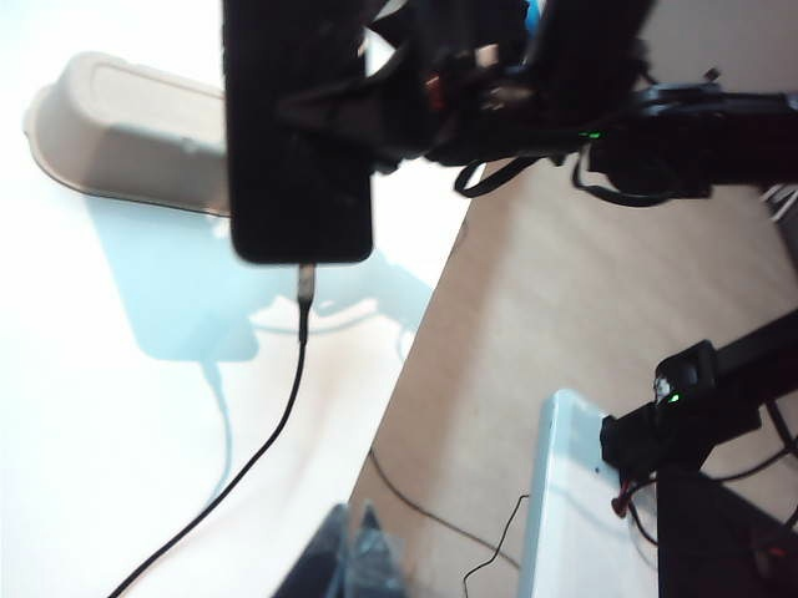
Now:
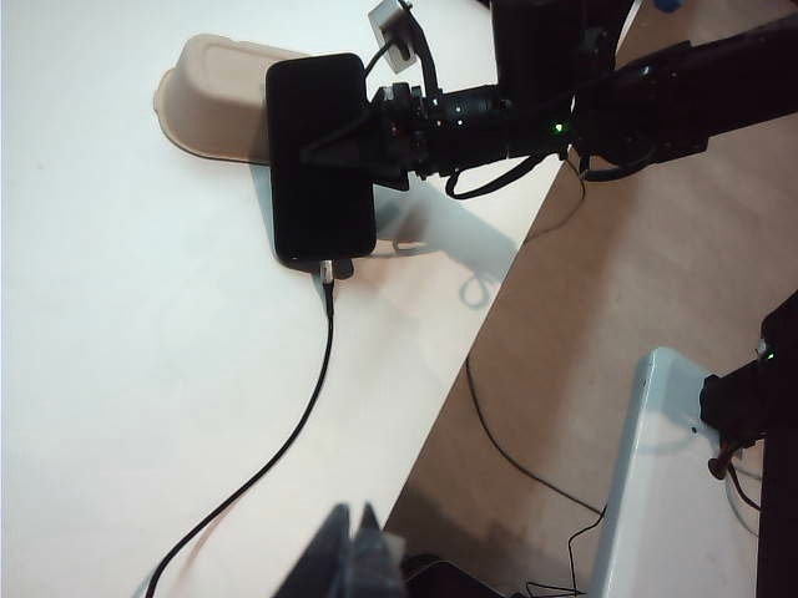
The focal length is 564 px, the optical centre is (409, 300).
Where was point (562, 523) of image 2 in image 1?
[453, 560]
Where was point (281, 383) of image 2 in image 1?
[186, 453]
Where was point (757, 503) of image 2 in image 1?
[654, 539]
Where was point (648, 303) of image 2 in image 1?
[524, 335]
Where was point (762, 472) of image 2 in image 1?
[656, 507]
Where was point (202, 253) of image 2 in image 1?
[88, 302]
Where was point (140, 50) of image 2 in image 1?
[12, 63]
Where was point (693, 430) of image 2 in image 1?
[596, 470]
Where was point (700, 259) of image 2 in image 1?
[566, 294]
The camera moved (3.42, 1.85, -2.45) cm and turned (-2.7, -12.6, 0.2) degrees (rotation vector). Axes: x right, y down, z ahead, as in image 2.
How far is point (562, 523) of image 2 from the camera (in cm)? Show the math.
In image 1: (453, 560)
Lens distortion: small
Without the rotation = (453, 560) rotated by (2.7, 12.6, -0.2) degrees = (581, 538)
Disparity in x = 581 - 562 = 19 px
Pixels from centre = 581 - 409 = 172 px
Depth = (focal length × move right - pixels from centre × move ahead) / disparity = (564 × 3.42 - 172 × (-2.45)) / 19 = (1928.88 - (-421.4)) / 19 = 2350.28 / 19 = 123.7 cm
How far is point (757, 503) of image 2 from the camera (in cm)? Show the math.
In image 1: (654, 539)
Lens distortion: small
Without the rotation = (654, 539) rotated by (2.7, 12.6, -0.2) degrees = (814, 536)
Disparity in x = 814 - 757 = 57 px
Pixels from centre = 814 - 409 = 405 px
Depth = (focal length × move right - pixels from centre × move ahead) / disparity = (564 × 3.42 - 405 × (-2.45)) / 57 = (1928.88 - (-992.25)) / 57 = 2921.13 / 57 = 51.2 cm
